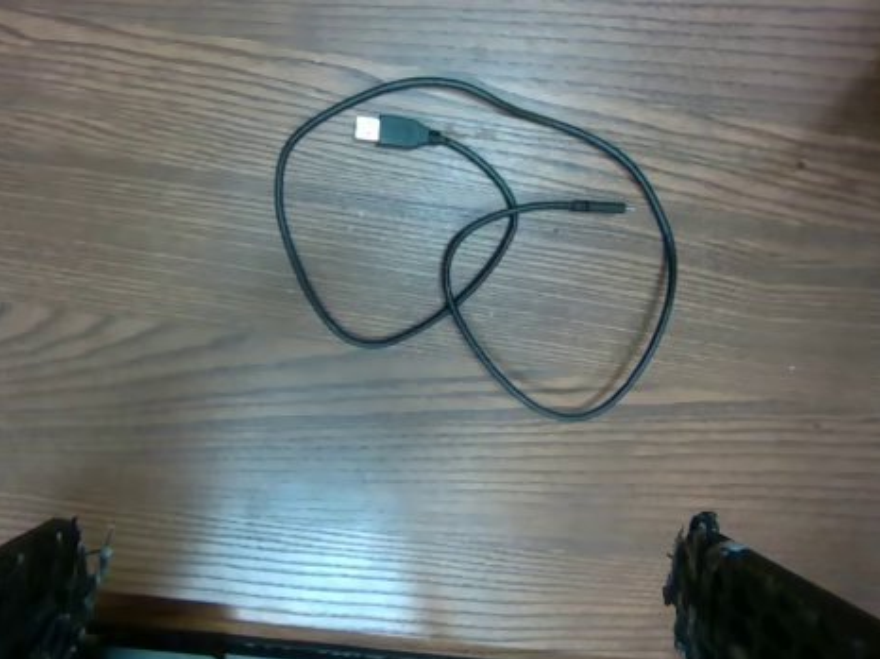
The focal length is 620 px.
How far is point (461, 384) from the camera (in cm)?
38.0
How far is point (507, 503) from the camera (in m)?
0.397
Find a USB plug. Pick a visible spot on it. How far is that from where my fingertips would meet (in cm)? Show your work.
Where the fingertips would meet: pixel (382, 558), depth ≈ 9.5 cm
USB plug: pixel (393, 131), depth ≈ 34.1 cm
Ahead = object depth − fingertip depth = 34.1 − 9.5 = 24.6 cm
Right of the fingertips ≈ 0.3 cm
Down from the fingertips ≈ -15.1 cm
Straight-line distance = √(ahead² + right² + down²) = √(24.6² + 0.3² + (-15.1)²) = 28.9 cm
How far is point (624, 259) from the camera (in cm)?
36.8
